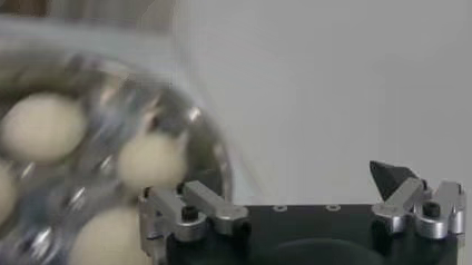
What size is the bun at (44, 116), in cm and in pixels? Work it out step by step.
Actual size: about 7.5 cm
Opposite edges: (37, 161), (49, 92)
Size in pixels = sqrt((49 - 37)^2 + (161 - 92)^2) = 70 px
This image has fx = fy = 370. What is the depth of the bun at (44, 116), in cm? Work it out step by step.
Depth = focal length * actual size / size in pixels = 370 * 7.5 / 70 = 39.6 cm
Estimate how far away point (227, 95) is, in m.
0.756
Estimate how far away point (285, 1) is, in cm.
63.0
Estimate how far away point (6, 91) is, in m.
0.396
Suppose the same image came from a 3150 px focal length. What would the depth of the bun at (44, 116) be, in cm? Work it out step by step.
Depth = focal length * actual size / size in pixels = 3150 * 7.5 / 70 = 337.5 cm
